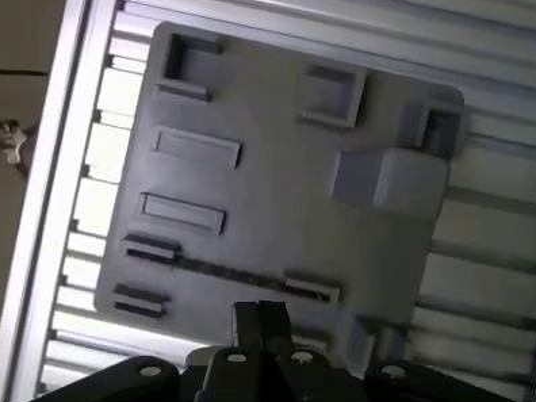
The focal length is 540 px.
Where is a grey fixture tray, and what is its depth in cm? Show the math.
Location: (286, 173)
Edge pixels: (124, 167), (430, 237)
Size in pixels = sqrt((430 - 124)**2 + (237 - 167)**2) = 314 px
Physical size ~ 21.5 cm
Distance = focal length * physical size / size in pixels = 540 * 21.5 / 314 = 37.0 cm
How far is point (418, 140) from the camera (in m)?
0.325
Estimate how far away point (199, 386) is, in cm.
11.5
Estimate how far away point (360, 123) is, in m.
0.364
